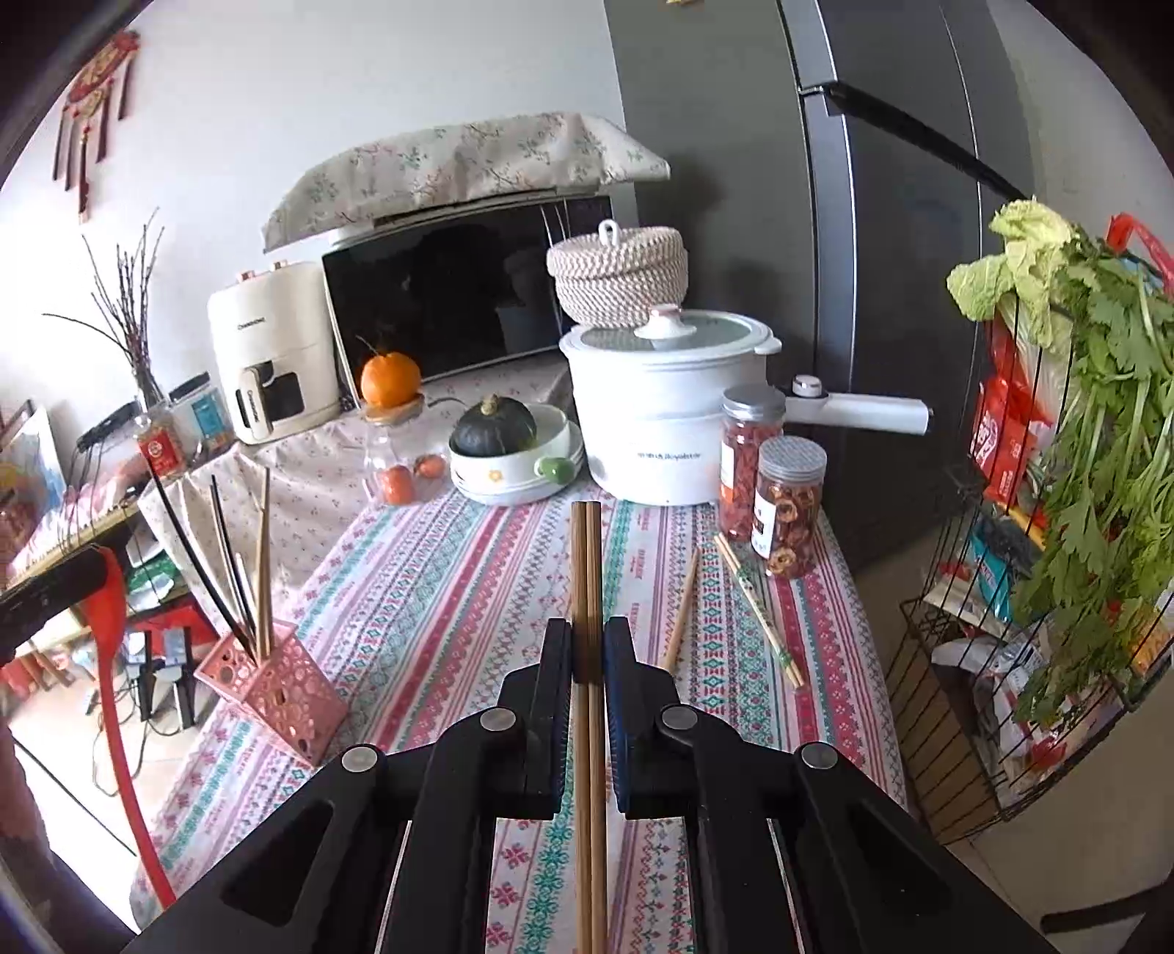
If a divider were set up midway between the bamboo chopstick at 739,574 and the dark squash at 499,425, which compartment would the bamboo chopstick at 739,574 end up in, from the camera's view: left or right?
right

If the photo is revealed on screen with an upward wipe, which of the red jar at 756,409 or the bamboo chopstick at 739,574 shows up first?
the bamboo chopstick

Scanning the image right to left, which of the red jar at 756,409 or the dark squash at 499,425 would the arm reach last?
the dark squash

